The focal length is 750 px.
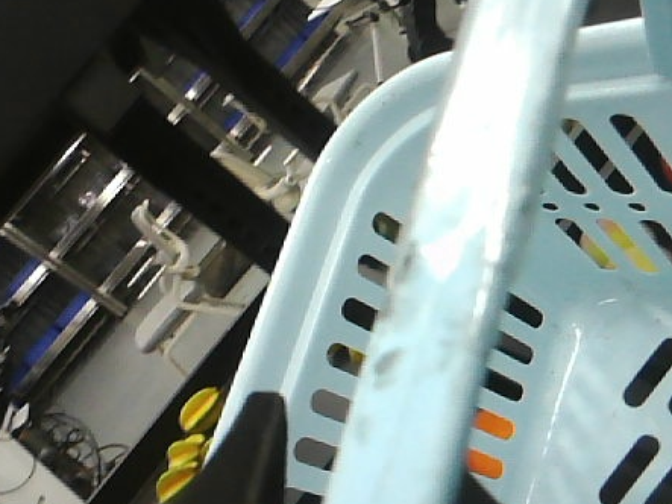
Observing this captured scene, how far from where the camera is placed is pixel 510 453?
0.32 metres

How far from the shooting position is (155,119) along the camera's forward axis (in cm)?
74.3

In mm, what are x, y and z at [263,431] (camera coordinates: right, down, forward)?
(-10, 24, 100)

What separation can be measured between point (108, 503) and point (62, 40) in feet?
4.01

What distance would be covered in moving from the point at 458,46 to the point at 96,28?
53.3cm

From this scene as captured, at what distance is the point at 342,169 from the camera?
0.842 ft

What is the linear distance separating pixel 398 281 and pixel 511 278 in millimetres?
13

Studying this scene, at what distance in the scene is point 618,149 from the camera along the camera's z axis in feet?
0.78

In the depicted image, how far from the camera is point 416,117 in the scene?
25.4 centimetres

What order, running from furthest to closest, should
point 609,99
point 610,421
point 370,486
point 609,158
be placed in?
1. point 610,421
2. point 609,158
3. point 609,99
4. point 370,486

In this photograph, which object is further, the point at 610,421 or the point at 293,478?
the point at 610,421

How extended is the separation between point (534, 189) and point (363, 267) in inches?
7.29

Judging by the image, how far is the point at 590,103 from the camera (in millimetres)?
220

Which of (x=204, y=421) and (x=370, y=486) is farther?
(x=204, y=421)

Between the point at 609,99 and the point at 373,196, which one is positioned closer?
the point at 609,99

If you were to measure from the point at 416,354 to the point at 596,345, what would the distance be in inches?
10.43

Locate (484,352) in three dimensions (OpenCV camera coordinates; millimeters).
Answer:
(16, 11, 81)

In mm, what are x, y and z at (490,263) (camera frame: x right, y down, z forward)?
(17, 1, 81)

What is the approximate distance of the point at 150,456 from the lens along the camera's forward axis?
5.115 feet

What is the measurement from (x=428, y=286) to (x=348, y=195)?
0.18 metres

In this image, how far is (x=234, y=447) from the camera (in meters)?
0.10

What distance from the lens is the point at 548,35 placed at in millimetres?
84

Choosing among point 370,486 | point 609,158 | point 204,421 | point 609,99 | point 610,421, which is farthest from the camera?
point 204,421
